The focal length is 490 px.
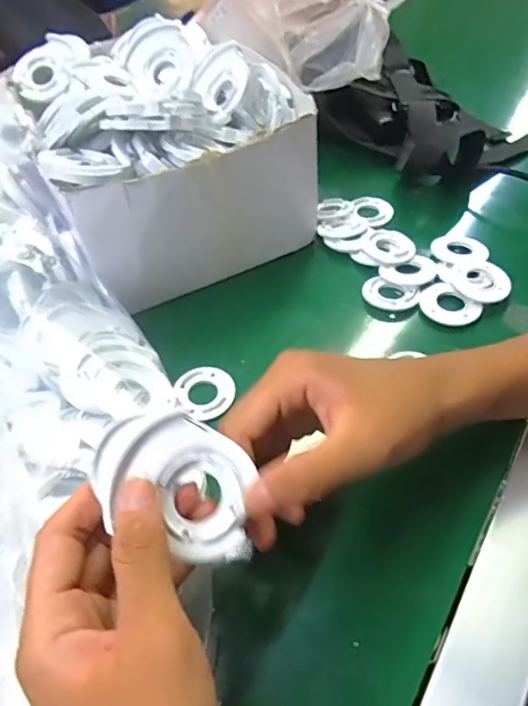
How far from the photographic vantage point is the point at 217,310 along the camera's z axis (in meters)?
0.400

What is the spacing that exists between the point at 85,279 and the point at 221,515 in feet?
0.755

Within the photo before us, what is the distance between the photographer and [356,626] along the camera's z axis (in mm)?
248

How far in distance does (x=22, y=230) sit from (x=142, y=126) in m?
0.114

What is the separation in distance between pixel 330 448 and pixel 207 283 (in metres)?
0.240

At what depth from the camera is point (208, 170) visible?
330mm

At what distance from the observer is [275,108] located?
1.273 feet

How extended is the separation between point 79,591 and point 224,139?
12.31 inches

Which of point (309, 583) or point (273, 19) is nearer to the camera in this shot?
point (309, 583)

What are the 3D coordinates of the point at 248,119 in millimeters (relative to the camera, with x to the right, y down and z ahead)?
(-12, -192, 405)

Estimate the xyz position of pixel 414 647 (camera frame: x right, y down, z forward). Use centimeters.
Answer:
(7.4, 14.4, 24.3)

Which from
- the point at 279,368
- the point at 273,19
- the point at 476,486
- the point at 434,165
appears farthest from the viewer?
the point at 434,165

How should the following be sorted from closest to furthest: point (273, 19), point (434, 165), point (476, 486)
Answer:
point (476, 486) < point (273, 19) < point (434, 165)

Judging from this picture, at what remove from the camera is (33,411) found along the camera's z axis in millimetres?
319

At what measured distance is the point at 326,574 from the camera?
0.863ft

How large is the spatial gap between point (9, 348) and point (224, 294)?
0.166 m

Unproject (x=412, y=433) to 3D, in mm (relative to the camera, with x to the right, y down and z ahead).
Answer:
(65, 35, 215)

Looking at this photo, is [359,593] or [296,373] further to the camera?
[359,593]

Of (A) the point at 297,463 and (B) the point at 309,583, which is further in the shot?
(B) the point at 309,583

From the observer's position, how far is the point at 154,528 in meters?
0.185

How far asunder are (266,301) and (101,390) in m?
0.159

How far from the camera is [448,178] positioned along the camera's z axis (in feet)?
1.605

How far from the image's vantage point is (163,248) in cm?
36.5
